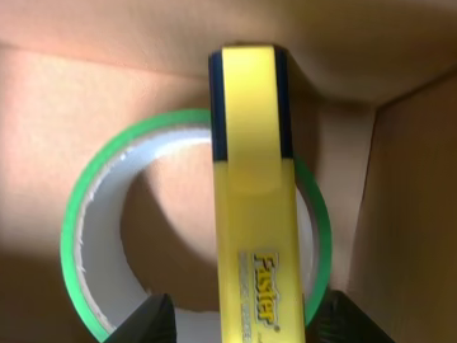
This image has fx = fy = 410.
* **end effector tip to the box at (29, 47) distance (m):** 0.154
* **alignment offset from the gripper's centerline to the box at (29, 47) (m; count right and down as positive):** [-0.094, -0.048]
